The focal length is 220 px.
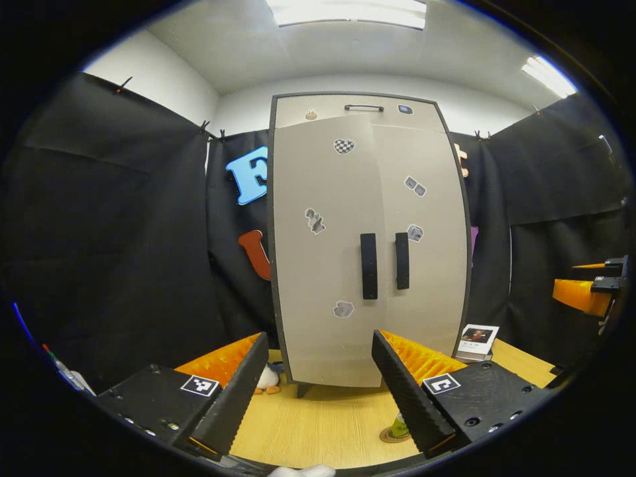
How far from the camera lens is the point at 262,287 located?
111.4 centimetres

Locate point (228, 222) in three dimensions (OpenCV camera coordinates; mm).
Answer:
(-487, -97, 1091)

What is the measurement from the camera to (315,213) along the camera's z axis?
0.460m

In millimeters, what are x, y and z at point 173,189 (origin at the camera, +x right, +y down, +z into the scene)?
(-677, -261, 817)

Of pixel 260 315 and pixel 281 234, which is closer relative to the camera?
pixel 281 234

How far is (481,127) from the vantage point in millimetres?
1264

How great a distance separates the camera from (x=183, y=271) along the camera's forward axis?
0.855 m

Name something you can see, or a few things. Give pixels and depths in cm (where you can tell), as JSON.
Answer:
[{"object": "tall pale cabinet", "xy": [368, 245], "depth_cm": 42.8}, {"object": "round coaster", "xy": [389, 439]}]

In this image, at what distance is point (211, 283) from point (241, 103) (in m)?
1.732

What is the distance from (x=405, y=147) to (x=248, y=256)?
95.8cm

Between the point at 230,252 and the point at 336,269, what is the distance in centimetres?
82.0

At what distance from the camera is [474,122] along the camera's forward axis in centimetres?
126.9

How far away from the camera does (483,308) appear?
0.870 meters

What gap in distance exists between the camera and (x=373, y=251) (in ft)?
1.400

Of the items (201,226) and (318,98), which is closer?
(318,98)

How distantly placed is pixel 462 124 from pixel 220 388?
214.7cm

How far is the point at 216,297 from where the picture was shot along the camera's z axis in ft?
3.417

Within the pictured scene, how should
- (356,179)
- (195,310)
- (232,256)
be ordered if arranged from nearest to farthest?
(356,179), (195,310), (232,256)
